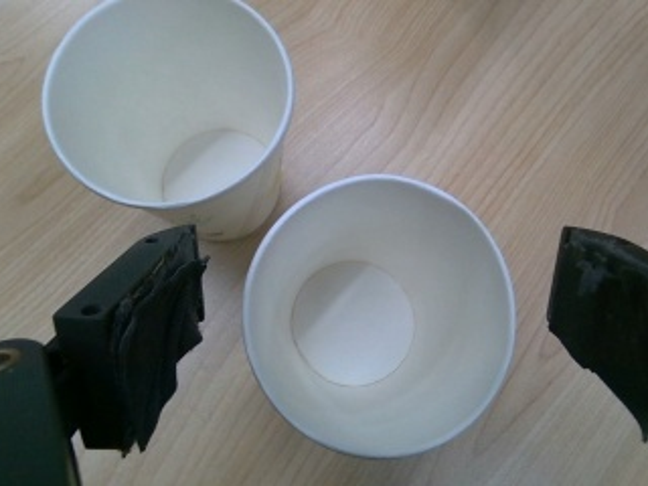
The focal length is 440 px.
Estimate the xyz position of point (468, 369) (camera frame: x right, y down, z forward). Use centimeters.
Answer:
(4.2, 3.7, 12.6)

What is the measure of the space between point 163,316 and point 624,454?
20.0 centimetres

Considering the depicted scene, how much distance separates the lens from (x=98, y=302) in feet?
0.225

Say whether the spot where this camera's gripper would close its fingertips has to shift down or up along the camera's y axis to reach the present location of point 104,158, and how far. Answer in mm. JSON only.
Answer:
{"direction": "up", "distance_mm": 36}

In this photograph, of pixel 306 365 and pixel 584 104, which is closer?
pixel 306 365

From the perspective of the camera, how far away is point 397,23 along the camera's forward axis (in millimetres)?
228

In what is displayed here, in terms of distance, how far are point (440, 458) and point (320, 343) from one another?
6.8 cm

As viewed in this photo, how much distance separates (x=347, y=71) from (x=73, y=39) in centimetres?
12.6

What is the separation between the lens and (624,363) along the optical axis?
7.7 centimetres

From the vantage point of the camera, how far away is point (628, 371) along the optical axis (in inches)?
2.99

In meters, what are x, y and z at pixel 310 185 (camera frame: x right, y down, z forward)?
(-0.006, -0.027, 0.206)

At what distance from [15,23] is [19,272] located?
129mm

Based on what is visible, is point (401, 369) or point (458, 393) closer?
point (458, 393)

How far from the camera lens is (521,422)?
0.183m

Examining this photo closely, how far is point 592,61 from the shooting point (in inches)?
8.83

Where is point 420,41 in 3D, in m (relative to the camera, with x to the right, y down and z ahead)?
(0.050, -0.104, 0.225)

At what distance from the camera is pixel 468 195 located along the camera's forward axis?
206mm

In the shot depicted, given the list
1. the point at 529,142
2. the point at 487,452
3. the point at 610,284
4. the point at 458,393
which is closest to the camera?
the point at 610,284

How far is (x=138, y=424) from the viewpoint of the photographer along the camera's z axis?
7.2 cm

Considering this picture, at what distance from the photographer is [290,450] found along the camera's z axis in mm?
179

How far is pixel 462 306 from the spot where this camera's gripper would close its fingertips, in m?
0.046

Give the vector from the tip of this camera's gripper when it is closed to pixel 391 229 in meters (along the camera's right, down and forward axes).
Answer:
(0.012, -0.012, 0.041)

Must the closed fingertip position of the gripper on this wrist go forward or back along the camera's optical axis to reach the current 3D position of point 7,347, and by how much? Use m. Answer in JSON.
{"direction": "back", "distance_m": 0.046}

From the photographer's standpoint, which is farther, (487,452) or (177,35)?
(487,452)

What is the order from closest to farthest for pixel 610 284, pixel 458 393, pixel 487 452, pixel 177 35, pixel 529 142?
pixel 610 284 → pixel 458 393 → pixel 177 35 → pixel 487 452 → pixel 529 142

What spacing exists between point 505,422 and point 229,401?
11.6 centimetres

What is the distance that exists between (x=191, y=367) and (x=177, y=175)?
87 mm
